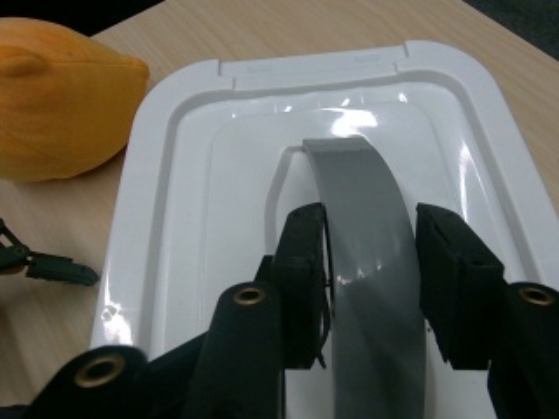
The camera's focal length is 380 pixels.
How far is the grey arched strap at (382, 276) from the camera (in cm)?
9.8
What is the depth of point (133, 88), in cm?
28.7
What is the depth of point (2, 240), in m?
0.260
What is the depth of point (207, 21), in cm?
39.9
